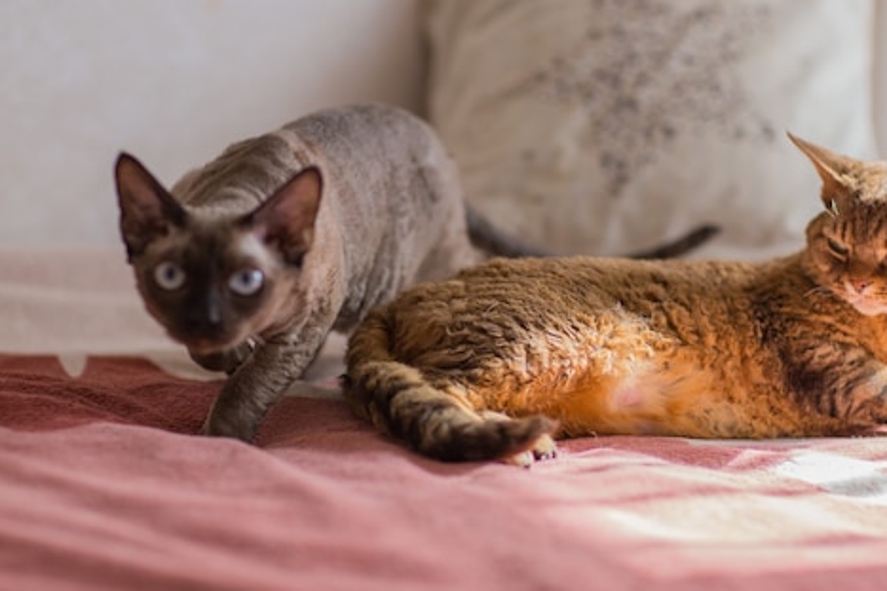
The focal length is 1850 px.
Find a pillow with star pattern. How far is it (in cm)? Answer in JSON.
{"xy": [648, 80], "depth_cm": 168.9}
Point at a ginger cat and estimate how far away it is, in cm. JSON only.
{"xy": [703, 335], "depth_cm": 130.8}
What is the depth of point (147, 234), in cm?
118.1
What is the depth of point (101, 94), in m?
1.70
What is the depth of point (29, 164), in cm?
168.8
